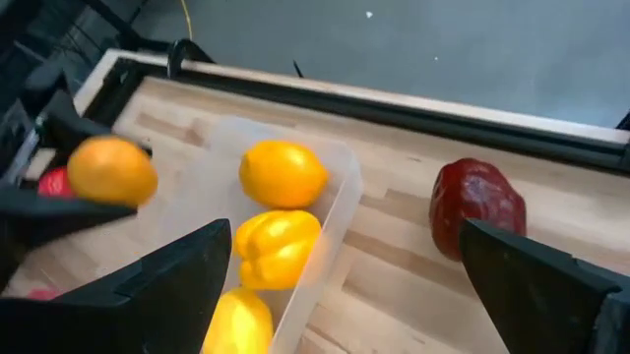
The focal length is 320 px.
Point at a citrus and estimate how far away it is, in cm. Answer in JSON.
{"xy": [283, 171], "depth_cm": 31.3}
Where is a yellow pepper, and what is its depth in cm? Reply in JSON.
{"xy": [277, 247], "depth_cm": 27.0}
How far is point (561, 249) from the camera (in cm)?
26.0
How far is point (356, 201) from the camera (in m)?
0.331
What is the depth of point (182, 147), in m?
0.481
